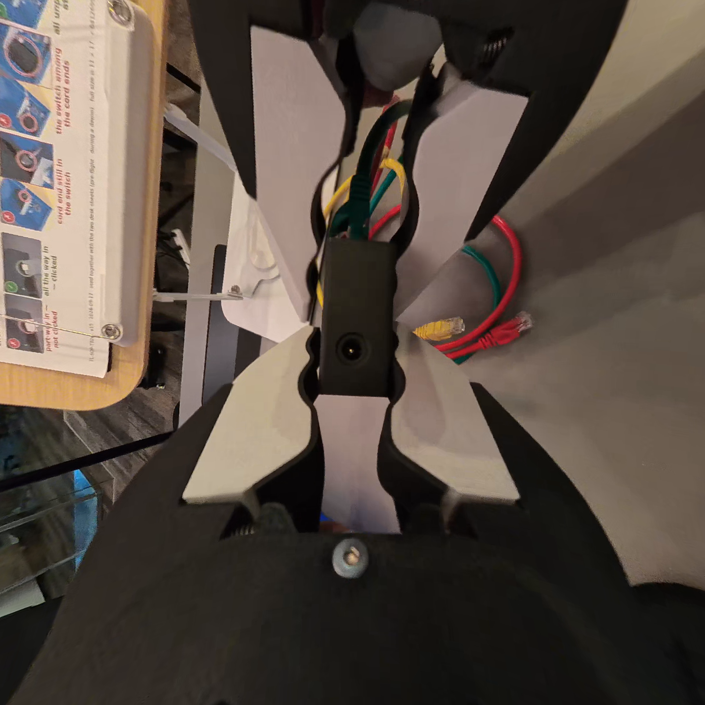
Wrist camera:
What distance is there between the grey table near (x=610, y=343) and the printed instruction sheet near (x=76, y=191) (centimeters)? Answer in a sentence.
In the real scene, the grey table near (x=610, y=343) and the printed instruction sheet near (x=76, y=191) are separated by 37.4 cm, point to point.
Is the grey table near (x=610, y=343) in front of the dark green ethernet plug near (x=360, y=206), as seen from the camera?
no
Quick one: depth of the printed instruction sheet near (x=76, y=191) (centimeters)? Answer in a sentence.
Looking through the camera, the printed instruction sheet near (x=76, y=191) is about 19.7 cm away.
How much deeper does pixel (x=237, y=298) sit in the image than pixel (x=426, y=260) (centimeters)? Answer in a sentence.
The depth of pixel (x=237, y=298) minus the depth of pixel (x=426, y=260) comes out to 25.9 cm.
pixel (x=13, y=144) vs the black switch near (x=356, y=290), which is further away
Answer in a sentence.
Seen from the camera, of pixel (x=13, y=144) and the black switch near (x=356, y=290) the further one is pixel (x=13, y=144).
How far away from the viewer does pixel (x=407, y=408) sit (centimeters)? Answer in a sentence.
From where the picture was taken, pixel (x=407, y=408) is about 8.3 cm away.
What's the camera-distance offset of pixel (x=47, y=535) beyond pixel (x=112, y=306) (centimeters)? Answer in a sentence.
From the viewpoint, pixel (x=47, y=535) is farther than pixel (x=112, y=306) by approximately 338.6 cm.
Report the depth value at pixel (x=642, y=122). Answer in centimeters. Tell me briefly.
Measured from the camera, pixel (x=642, y=122) is 18.4 cm away.
